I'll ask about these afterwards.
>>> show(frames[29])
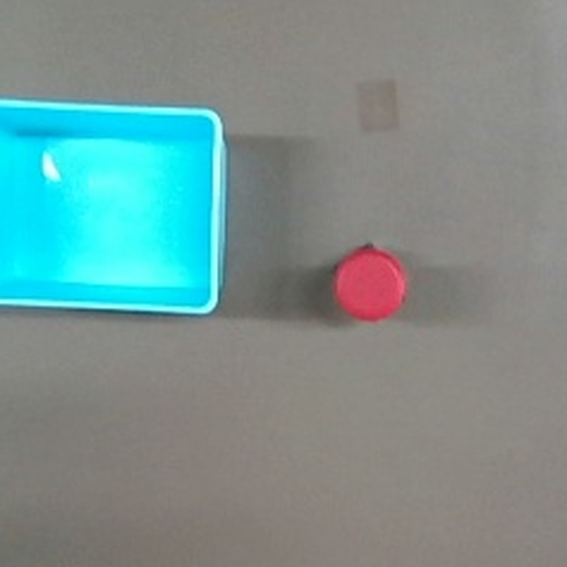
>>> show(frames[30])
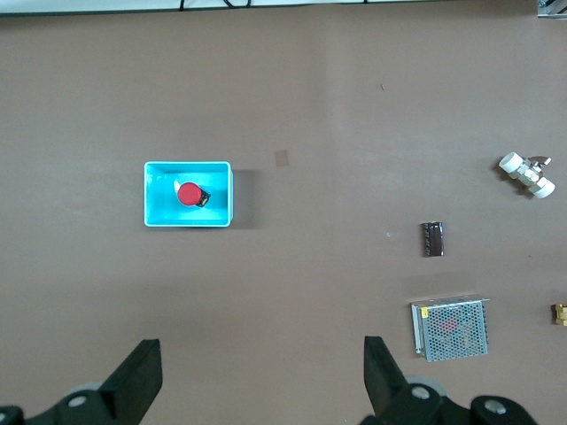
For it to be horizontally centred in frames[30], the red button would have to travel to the right.
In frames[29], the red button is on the right.
